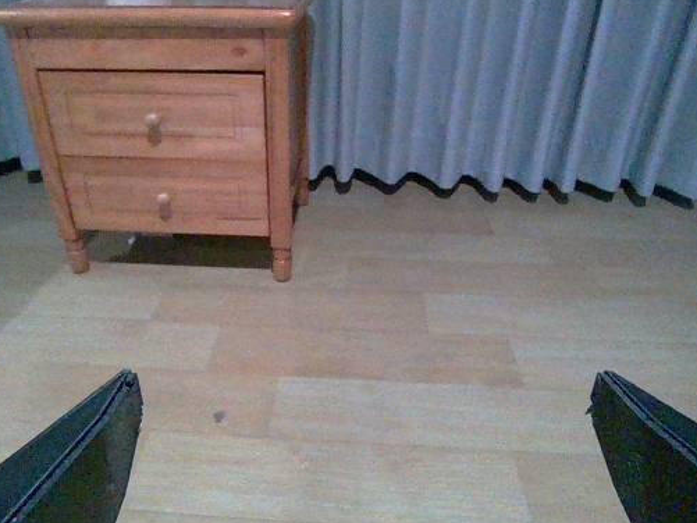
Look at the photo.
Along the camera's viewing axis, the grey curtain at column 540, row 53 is 115.4 centimetres out.
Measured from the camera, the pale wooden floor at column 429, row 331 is 101.0 centimetres away.
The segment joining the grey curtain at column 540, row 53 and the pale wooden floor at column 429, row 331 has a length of 62.2 centimetres.
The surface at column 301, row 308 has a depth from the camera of 105.0 centimetres.
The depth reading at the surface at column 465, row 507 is 69.4 centimetres.
